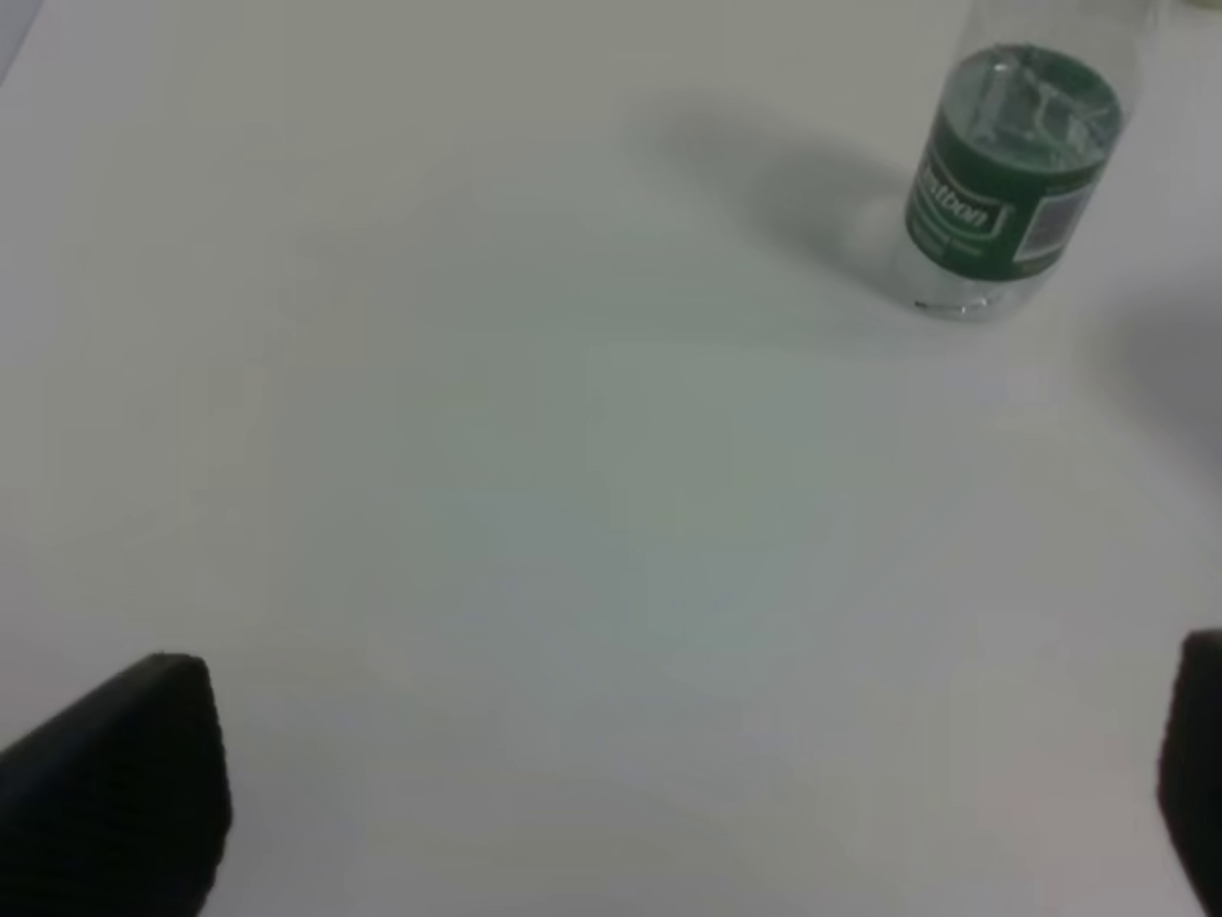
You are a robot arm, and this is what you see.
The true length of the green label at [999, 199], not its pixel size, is 3 inches.
